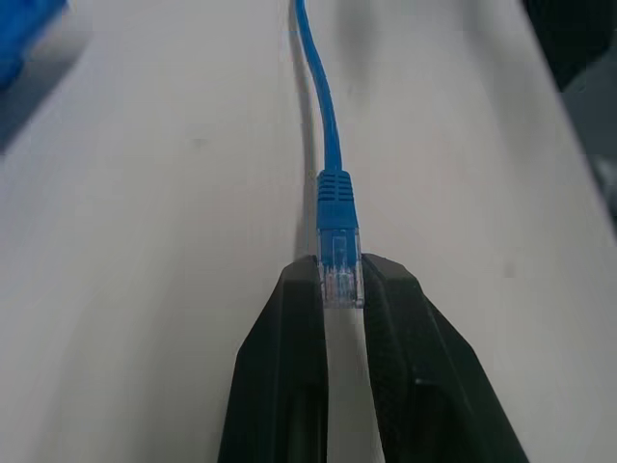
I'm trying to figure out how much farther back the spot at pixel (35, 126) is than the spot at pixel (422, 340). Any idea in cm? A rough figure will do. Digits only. 8
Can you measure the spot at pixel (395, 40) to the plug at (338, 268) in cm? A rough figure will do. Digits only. 15
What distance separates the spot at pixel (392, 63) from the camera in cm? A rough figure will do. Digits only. 18
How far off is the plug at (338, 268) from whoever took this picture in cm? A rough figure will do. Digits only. 10
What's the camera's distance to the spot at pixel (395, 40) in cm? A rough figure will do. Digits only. 19
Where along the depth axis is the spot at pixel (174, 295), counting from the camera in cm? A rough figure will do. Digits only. 11
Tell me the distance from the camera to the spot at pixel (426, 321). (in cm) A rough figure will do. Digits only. 7
